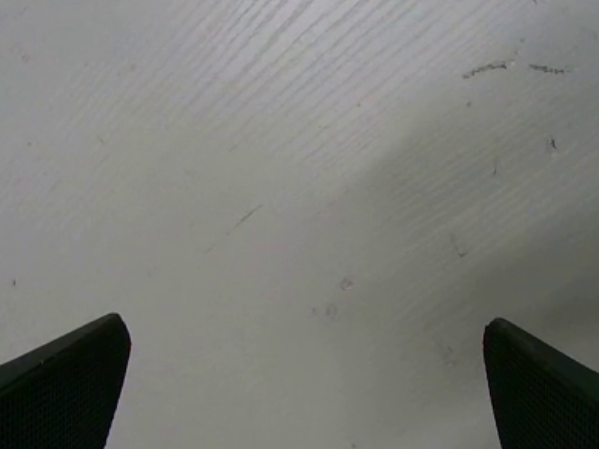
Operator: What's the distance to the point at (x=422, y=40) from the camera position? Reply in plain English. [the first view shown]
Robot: 22.2 cm, roughly.
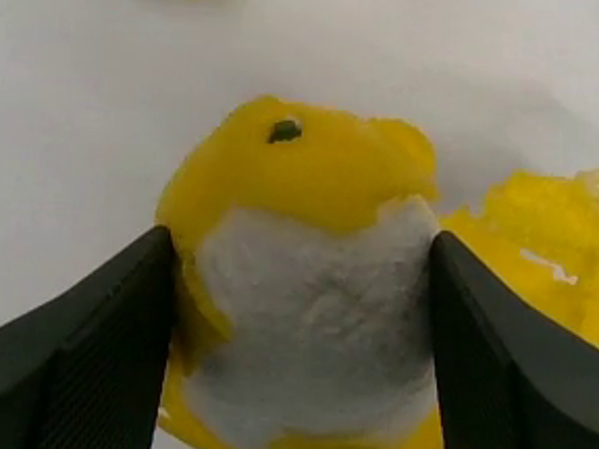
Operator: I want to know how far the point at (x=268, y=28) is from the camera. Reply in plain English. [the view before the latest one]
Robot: That's 24.2 cm.
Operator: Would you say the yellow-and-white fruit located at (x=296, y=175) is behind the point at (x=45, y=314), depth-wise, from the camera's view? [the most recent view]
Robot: Yes.
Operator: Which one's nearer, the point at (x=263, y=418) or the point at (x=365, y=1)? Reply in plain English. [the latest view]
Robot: The point at (x=263, y=418) is closer to the camera.
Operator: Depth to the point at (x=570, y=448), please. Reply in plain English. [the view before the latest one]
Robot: About 9.4 cm.
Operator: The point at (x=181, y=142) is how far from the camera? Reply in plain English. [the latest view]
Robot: Roughly 29.6 cm from the viewpoint.
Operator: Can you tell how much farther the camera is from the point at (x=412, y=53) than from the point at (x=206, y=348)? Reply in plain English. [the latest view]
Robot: The point at (x=412, y=53) sits 13.8 cm further back.
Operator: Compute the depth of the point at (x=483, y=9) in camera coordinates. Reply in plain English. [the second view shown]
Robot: Depth: 26.4 cm.
